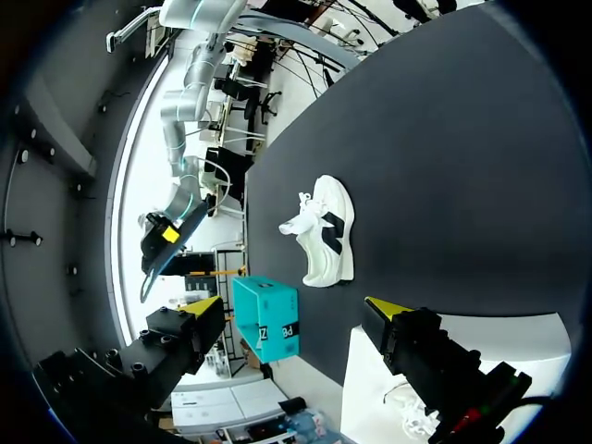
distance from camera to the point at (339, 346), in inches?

19.3in or so.

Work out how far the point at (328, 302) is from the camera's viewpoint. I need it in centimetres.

The point at (328, 302) sits about 54.6cm away.

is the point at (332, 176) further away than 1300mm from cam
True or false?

False.

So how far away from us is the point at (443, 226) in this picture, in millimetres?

The camera is 277mm from the point at (443, 226).

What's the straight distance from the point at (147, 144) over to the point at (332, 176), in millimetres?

I get 3873mm.

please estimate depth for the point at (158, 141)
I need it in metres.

2.814m or so.

